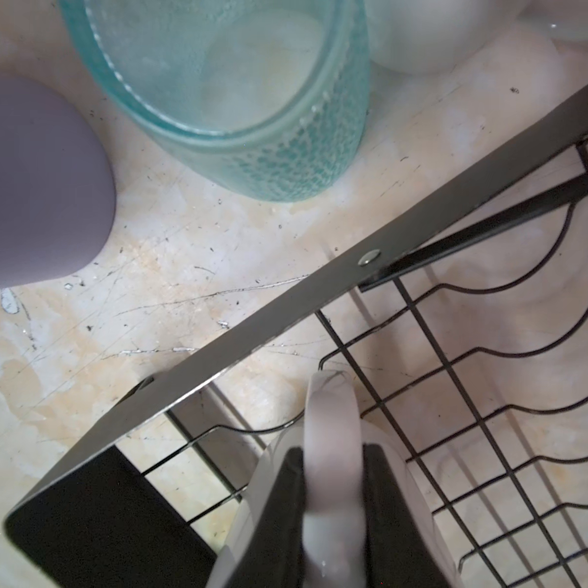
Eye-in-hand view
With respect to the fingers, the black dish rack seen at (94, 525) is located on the left.
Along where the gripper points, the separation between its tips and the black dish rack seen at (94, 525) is 2.1 cm.
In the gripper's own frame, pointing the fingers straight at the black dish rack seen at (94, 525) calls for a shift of 10.3 cm left and 6.0 cm down.
